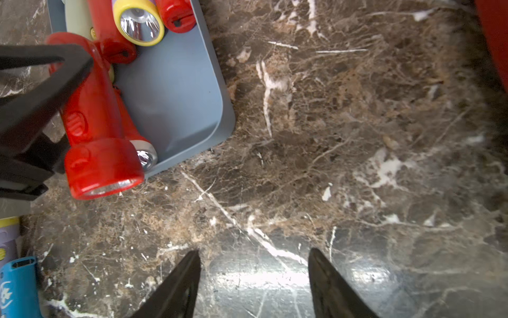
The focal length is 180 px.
Q1. Would packing the printed red flashlight at pixel 117,49 away shrink the tally of items right of the gripper in the camera's view?
A1. No.

Q2. Which side of the image is free of the plain red flashlight at pixel 103,166, left or right?
A2. Right.

Q3. If arms enter from the left and right edges of the photo and the nearer arm always does the grasp, should the right arm take the printed red flashlight at pixel 117,49?
A3. No.

